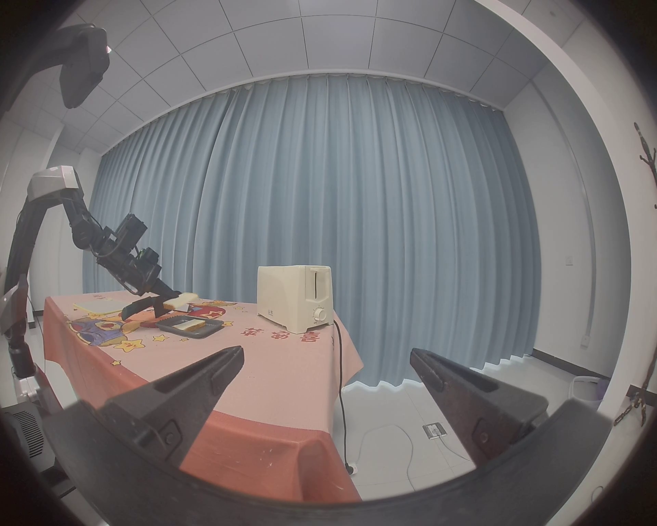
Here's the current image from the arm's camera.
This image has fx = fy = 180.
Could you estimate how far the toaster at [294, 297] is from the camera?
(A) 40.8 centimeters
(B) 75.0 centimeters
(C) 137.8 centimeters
A
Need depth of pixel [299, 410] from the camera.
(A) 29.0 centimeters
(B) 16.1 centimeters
B
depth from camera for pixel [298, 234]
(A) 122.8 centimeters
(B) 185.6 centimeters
A
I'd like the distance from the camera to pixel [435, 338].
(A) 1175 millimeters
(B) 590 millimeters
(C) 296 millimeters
A
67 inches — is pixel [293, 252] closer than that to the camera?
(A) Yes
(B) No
A
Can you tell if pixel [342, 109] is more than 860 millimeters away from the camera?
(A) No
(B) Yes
B
